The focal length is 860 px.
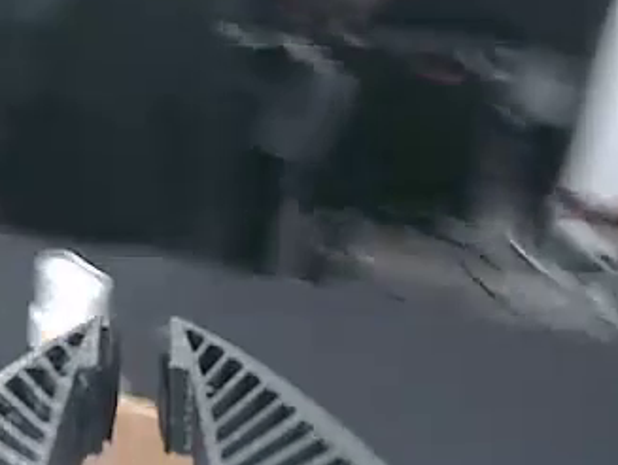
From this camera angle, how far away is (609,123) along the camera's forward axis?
5.647 feet

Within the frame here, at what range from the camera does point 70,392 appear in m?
0.11

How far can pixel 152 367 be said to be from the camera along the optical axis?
0.45 meters

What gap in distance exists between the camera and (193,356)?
0.12 meters

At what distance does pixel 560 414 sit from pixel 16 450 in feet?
1.27

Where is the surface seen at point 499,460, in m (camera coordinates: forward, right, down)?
(0.424, 0.087, 0.105)

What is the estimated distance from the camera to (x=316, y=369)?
0.46 meters

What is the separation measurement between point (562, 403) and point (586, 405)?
0.45 inches

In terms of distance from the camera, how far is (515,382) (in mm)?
463

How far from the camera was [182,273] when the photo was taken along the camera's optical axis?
513 mm

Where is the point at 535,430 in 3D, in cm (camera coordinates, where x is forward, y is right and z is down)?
(44.0, 10.7, 9.4)

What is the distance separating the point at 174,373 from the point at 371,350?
35.9 centimetres

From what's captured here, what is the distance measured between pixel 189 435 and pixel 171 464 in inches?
11.15

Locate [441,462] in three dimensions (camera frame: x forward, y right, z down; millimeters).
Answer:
(420, 60, 106)

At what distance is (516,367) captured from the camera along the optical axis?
1.544 feet

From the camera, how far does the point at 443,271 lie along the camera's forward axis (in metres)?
1.59
